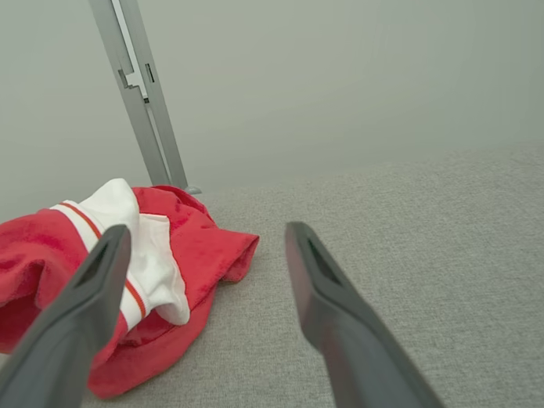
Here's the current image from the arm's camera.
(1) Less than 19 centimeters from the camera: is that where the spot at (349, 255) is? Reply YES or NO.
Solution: NO
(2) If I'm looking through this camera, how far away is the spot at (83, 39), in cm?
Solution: 65.9 centimeters
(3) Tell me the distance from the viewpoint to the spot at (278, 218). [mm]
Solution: 390 millimeters
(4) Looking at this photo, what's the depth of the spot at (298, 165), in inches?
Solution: 31.7 inches
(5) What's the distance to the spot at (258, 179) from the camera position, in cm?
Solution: 81.1 centimeters
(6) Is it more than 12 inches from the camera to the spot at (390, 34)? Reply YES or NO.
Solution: YES
